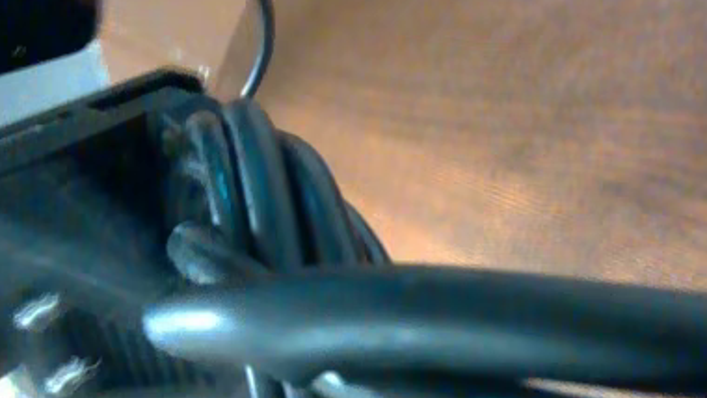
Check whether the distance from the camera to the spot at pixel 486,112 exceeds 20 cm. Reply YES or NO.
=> YES
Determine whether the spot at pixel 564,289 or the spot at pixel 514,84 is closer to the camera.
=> Closer: the spot at pixel 564,289
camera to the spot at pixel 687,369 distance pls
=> I'd say 5.0 cm.
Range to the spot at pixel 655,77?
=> The spot at pixel 655,77 sits about 27.2 cm away.
